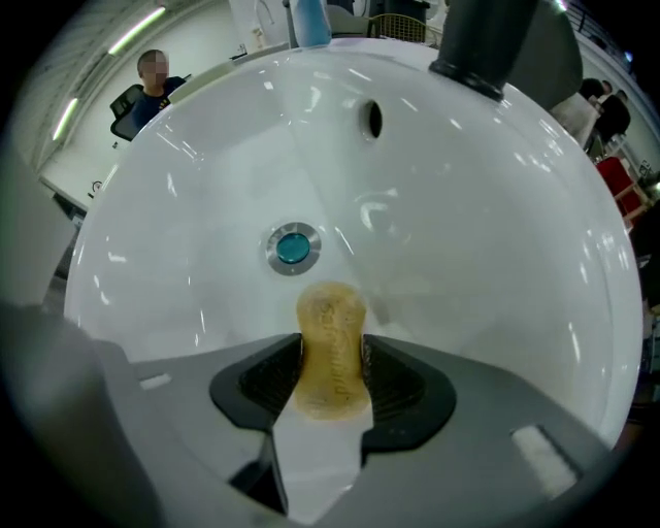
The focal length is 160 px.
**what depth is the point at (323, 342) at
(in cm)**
The camera is 9.1 cm from the point at (323, 342).

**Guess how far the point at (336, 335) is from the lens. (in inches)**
3.6 in.

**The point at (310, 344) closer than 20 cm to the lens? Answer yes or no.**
Yes

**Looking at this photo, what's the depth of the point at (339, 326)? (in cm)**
Maybe 9.4 cm.

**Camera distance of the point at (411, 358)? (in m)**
Depth: 0.062 m.

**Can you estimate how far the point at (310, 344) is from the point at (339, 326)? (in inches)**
I'd say 0.9 in.

